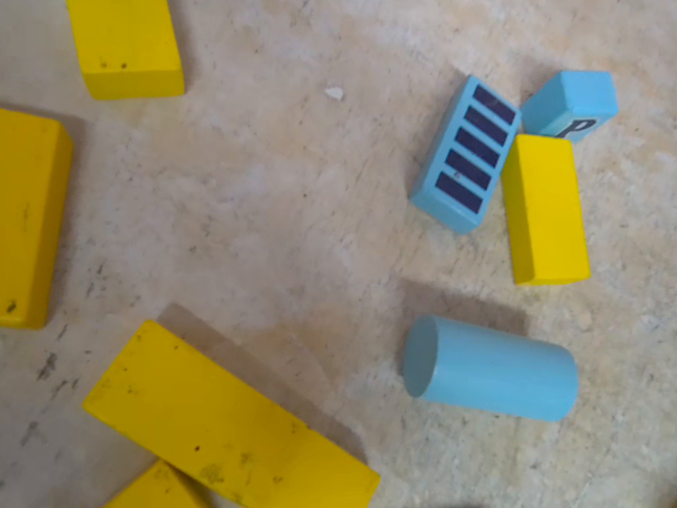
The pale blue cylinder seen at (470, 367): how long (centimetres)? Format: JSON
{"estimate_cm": 7}
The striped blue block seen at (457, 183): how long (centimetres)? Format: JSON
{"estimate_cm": 6}
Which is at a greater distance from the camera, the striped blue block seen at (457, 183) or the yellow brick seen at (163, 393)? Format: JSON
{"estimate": "striped blue block"}
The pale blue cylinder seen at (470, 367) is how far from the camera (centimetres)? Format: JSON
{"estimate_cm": 15}
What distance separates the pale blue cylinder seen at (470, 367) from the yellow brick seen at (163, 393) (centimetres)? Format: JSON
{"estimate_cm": 10}
